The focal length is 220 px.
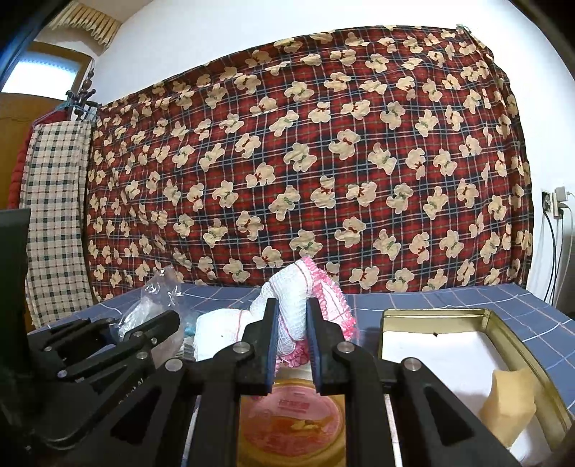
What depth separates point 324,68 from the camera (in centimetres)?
44.5

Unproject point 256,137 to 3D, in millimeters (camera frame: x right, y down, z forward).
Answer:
(-84, -276, 503)

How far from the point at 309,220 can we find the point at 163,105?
2.040ft

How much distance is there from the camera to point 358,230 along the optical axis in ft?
1.64

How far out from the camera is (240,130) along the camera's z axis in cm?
51.7

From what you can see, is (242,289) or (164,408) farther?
(242,289)

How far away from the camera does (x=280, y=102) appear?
493 millimetres

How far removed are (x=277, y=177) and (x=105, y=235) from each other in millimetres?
783

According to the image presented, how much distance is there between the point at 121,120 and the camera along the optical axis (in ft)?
1.99

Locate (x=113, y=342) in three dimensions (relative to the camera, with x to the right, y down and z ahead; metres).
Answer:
(-0.127, 0.068, 0.109)

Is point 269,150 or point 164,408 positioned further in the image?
point 269,150

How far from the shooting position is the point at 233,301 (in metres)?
0.49

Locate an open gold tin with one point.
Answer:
(494, 330)

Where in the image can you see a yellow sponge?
(510,402)

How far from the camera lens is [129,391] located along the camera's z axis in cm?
6.4

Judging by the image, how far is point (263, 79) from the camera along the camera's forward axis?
1.545 ft

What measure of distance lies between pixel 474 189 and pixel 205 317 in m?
0.64

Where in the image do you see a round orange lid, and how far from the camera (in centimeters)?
(291, 417), 12.7 centimeters

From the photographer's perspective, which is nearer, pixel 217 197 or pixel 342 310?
pixel 342 310

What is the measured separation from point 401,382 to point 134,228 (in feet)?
2.88
